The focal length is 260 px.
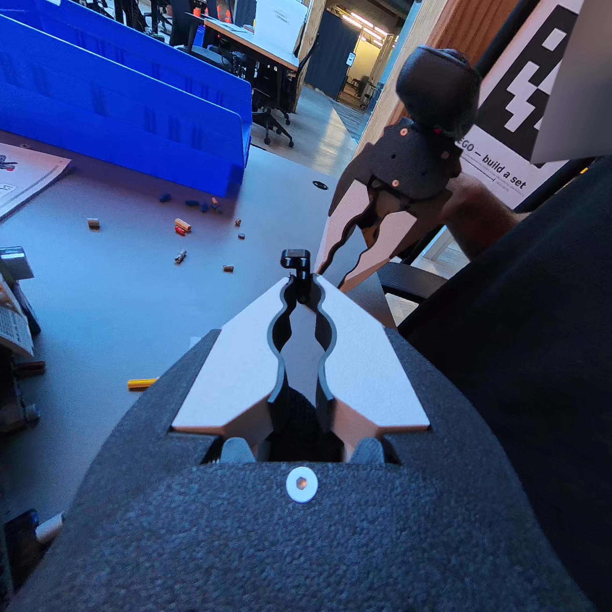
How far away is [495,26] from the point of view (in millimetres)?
518

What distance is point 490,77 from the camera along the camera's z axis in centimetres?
43.4

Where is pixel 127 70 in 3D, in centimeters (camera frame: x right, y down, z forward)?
(-16.7, -22.0, 24.0)

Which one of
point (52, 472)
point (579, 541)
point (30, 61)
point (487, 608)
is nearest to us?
point (487, 608)

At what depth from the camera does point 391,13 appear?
16.307 feet

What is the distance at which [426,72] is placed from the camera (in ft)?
0.467

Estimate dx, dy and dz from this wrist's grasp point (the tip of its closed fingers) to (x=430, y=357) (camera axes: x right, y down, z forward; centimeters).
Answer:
(13.9, 7.2, 13.5)

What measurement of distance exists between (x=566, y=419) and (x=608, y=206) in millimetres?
161

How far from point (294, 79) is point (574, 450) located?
11.623ft

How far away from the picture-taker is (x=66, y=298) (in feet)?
0.596

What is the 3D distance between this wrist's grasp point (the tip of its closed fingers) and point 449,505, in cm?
12.0

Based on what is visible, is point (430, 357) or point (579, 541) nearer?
point (579, 541)

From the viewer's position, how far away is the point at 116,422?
14.5 centimetres

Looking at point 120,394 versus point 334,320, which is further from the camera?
point 120,394

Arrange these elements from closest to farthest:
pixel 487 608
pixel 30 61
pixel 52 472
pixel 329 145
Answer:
pixel 487 608
pixel 52 472
pixel 30 61
pixel 329 145

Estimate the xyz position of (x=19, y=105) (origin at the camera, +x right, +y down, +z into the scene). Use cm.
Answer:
(-28.7, -20.1, 25.7)

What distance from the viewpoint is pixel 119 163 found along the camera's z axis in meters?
0.306

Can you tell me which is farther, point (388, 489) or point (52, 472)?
point (52, 472)

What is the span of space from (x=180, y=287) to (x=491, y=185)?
1.874 feet

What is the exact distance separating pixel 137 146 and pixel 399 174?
290 mm

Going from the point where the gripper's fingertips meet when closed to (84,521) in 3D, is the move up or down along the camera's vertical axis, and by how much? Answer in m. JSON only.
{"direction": "down", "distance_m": 0.055}

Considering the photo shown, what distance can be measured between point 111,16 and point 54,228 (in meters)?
5.273

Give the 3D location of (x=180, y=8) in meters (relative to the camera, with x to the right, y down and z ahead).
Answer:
(-1.070, -2.539, 2.191)

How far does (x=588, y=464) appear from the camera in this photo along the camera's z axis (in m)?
0.157

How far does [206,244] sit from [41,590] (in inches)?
10.47

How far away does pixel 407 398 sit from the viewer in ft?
0.232

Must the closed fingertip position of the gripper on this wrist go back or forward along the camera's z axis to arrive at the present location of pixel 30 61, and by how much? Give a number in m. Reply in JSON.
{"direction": "forward", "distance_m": 0.078}
